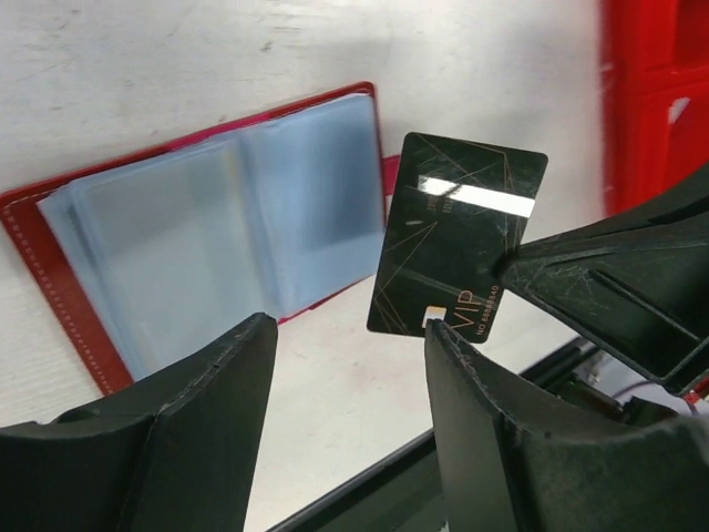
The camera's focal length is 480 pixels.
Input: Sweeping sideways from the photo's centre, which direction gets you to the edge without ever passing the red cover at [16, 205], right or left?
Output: Right
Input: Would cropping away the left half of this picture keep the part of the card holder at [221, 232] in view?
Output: No
